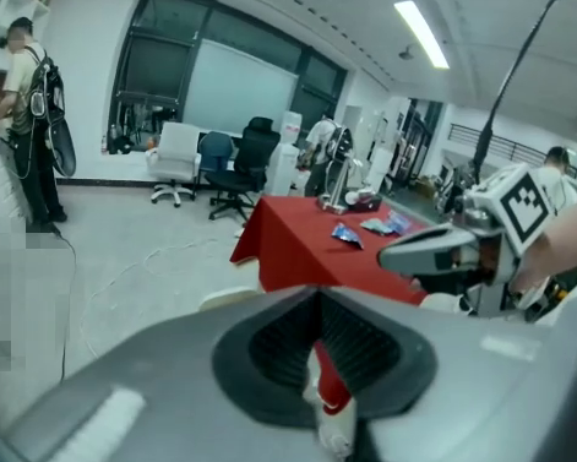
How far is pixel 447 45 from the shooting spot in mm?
1079

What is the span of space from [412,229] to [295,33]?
3.277 meters

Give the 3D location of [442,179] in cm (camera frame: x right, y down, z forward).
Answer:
(657.2, -195.7, 606.0)

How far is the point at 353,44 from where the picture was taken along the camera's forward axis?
6.798 feet

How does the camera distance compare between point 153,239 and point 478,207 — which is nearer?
point 478,207

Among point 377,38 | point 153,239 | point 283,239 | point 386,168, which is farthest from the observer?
point 386,168

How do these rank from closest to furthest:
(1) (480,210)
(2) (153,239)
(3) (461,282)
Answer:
(1) (480,210) < (3) (461,282) < (2) (153,239)

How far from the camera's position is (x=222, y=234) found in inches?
68.64

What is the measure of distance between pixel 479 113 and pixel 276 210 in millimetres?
9182

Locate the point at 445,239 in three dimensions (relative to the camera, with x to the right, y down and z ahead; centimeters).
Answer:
(16.3, 1.6, 15.7)

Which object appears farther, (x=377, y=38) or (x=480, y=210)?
(x=377, y=38)

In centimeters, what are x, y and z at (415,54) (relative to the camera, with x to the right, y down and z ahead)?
(196.4, -271.7, 164.1)

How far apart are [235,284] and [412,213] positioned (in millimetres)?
3712

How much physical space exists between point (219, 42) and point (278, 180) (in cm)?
220.7

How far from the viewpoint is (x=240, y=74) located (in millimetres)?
2066

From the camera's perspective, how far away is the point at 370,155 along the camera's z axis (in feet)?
10.815

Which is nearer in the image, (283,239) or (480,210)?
(480,210)

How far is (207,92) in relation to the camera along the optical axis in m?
2.023

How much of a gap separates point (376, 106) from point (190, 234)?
4275 millimetres

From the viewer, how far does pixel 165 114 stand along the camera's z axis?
75.69 inches

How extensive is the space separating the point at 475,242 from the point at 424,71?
4051 mm

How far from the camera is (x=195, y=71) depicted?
5.846 feet

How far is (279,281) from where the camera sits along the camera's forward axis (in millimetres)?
615
